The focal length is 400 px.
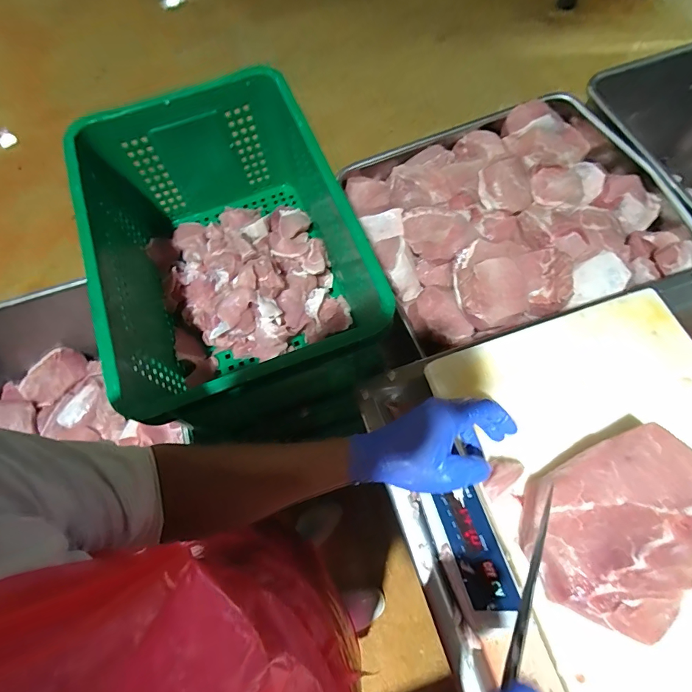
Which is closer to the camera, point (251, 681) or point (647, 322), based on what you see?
point (251, 681)

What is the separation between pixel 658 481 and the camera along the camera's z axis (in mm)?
357

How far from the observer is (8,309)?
91.1 centimetres

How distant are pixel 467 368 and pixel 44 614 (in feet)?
1.359

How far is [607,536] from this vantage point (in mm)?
339

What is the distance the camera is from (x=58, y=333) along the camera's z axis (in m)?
1.003

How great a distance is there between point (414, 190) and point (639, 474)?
71.6cm

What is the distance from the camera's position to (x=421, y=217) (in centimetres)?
86.7

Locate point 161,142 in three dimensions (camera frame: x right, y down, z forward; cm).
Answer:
(-32.4, -35.8, 70.1)

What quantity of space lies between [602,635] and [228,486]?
37.0 centimetres

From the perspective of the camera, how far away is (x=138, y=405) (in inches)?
18.24

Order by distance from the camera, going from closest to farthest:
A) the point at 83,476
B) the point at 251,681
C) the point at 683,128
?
the point at 251,681
the point at 83,476
the point at 683,128

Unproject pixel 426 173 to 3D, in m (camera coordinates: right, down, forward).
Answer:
(0.195, -0.416, 0.962)

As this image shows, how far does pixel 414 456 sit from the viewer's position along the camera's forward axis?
1.146 feet

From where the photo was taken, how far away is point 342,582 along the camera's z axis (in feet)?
3.959

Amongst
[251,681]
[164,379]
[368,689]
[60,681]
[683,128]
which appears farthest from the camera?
[683,128]

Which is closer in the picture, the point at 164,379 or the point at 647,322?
the point at 647,322

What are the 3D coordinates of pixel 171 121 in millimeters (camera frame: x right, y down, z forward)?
(-295, -379, 673)

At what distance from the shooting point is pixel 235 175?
824mm

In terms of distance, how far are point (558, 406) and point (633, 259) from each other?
0.675 metres

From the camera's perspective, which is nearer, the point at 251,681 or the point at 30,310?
the point at 251,681

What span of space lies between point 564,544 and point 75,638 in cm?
35.6

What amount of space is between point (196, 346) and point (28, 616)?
63.6 centimetres
